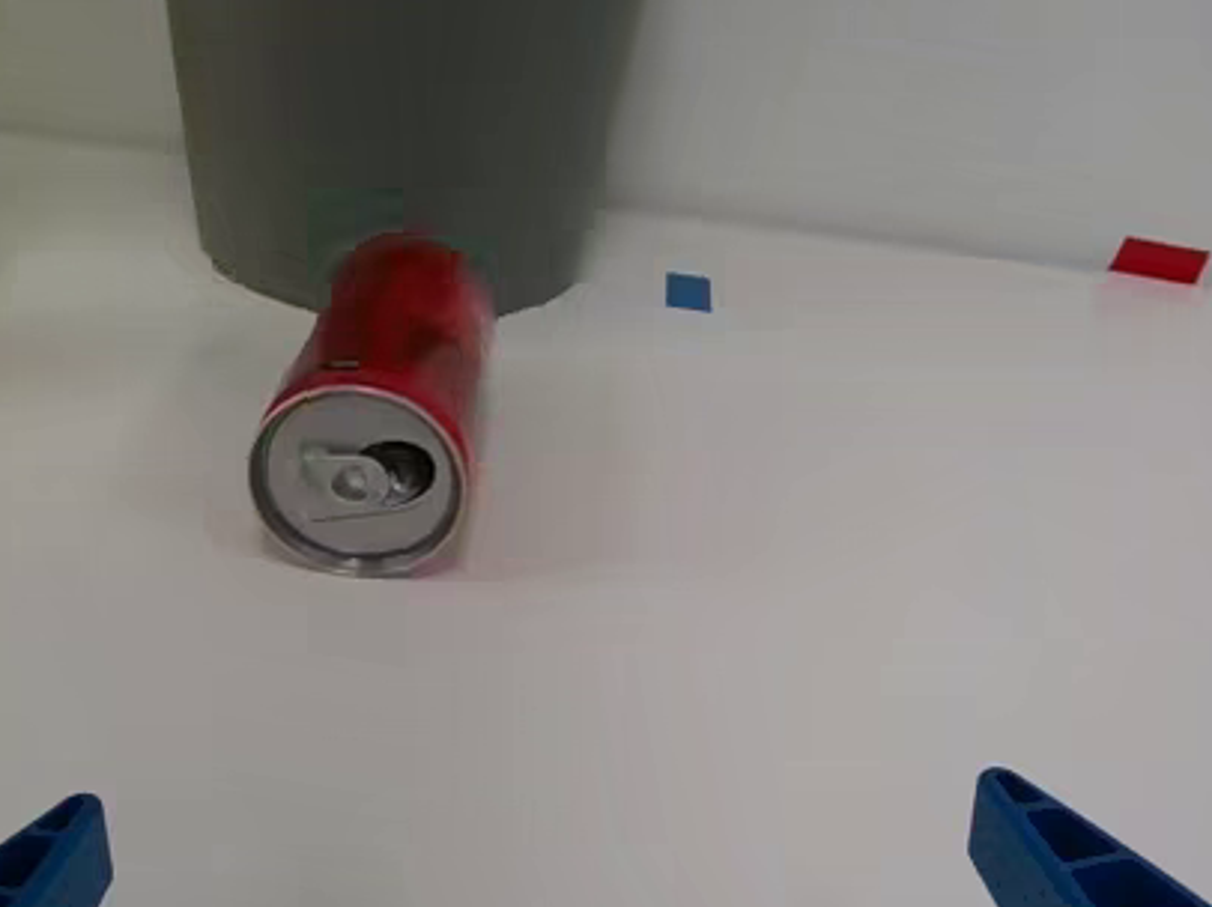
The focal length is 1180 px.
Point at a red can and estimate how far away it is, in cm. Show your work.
Pixel: (374, 398)
Endpoints: (281, 390), (477, 416)
Size in pixels = √((477 - 281)² + (416 - 390)²) = 198 px
Actual size ≈ 4.9 cm
Depth = focal length × actual size / size in pixels = 1180 × 4.9 / 198 = 29.2 cm
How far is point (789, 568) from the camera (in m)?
0.320
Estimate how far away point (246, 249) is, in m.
0.431
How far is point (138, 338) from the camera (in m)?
0.395
